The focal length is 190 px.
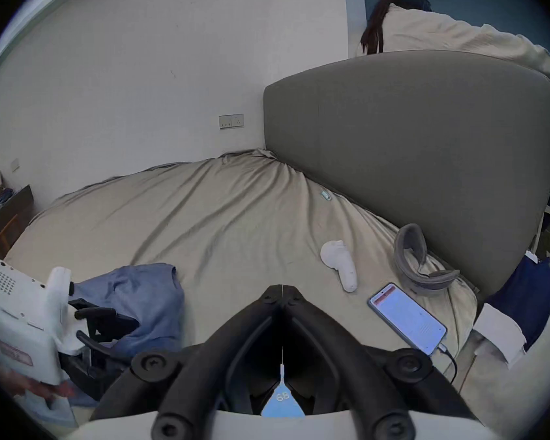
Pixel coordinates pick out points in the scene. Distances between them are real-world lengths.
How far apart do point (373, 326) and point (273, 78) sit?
1.518 m

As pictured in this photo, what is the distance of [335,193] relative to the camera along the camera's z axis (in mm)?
682

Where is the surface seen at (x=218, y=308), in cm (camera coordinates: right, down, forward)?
(-10.2, 16.1, 30.3)

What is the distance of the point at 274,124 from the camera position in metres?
1.076

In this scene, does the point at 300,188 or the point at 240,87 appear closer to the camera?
the point at 300,188

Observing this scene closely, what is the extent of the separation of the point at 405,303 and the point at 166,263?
19.76 inches

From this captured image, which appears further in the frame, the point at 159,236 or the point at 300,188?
the point at 300,188

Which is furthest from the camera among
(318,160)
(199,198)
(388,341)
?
(318,160)

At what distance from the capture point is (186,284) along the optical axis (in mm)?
345

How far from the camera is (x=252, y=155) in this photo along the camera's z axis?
127.4cm

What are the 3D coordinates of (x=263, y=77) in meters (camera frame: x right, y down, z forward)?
(-0.091, -1.038, 1.090)

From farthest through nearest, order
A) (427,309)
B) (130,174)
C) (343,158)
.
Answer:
(130,174) → (343,158) → (427,309)

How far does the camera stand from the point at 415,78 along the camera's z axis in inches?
10.06

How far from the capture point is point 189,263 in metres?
0.394

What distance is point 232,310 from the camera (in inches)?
11.91

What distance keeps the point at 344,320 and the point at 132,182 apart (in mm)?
1253

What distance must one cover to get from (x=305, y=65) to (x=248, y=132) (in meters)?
0.677

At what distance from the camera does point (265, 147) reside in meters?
1.377

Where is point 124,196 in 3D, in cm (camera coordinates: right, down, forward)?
(-77.0, -11.2, 74.3)

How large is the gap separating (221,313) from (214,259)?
14.4cm

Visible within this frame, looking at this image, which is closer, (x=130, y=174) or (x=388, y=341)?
(x=388, y=341)

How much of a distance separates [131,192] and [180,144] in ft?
1.743

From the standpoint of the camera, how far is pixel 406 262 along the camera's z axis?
31.9cm
